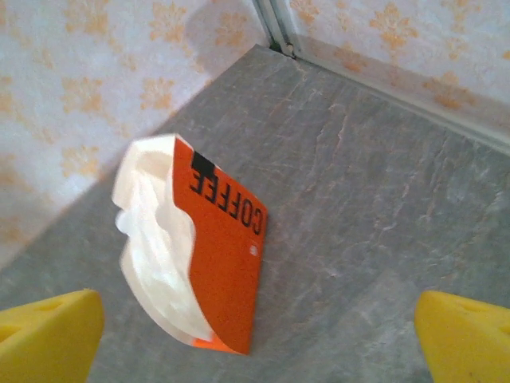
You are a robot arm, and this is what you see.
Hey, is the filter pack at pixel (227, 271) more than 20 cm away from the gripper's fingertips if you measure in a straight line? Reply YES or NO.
NO
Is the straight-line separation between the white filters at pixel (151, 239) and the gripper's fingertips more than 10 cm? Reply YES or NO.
YES
